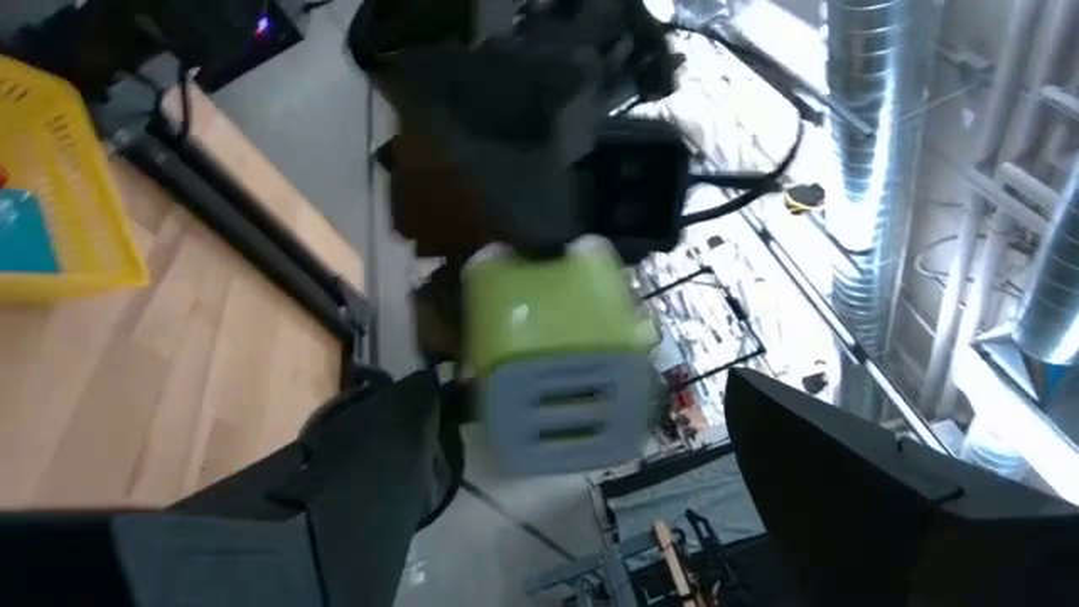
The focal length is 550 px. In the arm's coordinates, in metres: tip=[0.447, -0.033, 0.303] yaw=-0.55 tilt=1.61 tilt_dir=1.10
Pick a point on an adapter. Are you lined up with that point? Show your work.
Adapter: pixel (553, 365)
Spot straight below the gripper: below the image
Gap right in the image ≈ -0.012 m
Gap up in the image ≈ -0.011 m (measured in the arm's xy plane; from this camera angle, the point appears above the landing spot)
Image right, in the arm's axes = (cos(yaw), sin(yaw)) = (cos(-0.55), sin(-0.55)) = (0.853, -0.523)
Image up, in the arm's axes = (-sin(yaw), cos(yaw)) = (0.523, 0.853)
Move = gap right · image right + gap up · image up = -0.012 · (0.853, -0.523) + (-0.011) · (0.523, 0.853) = (-0.016, -0.003) m
Goal = tip + move = (0.447, -0.033) + (-0.016, -0.003) = (0.431, -0.036) m
Length of the move = √((-0.016)² + (-0.003)²) = 0.016 m
Lined up (within 0.02 m)? 0.016 < 0.02, so yes
